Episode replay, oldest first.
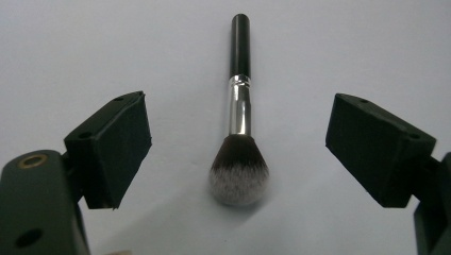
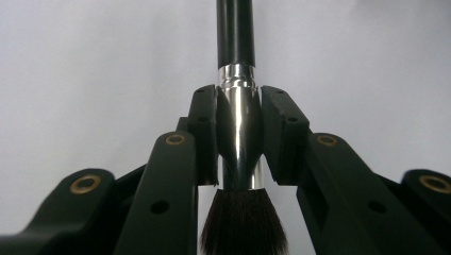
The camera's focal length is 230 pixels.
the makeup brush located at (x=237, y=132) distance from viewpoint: 9.4cm.
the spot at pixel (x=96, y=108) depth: 16.2cm.
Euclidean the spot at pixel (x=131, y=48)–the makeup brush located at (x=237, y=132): 12.1cm.
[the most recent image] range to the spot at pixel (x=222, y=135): 9.6cm.
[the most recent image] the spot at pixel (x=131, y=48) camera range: 16.8cm.
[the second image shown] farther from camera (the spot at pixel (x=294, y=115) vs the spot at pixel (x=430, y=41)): The spot at pixel (x=430, y=41).
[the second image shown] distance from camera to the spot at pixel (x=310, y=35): 17.2cm.
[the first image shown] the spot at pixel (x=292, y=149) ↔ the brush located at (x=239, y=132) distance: 4.2cm.
